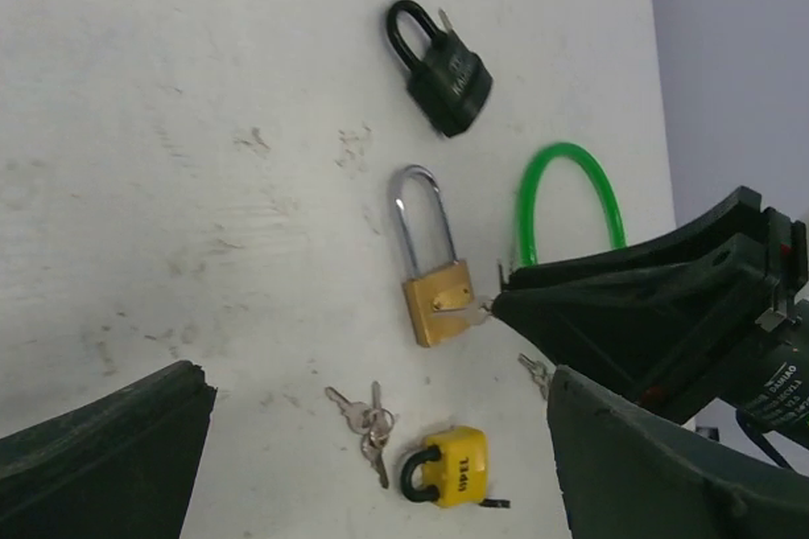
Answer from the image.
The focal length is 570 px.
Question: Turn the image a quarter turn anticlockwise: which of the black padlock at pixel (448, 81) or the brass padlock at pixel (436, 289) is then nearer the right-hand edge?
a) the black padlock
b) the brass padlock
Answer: b

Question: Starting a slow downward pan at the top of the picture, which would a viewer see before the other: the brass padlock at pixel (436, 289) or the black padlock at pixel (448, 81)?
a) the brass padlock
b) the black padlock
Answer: b

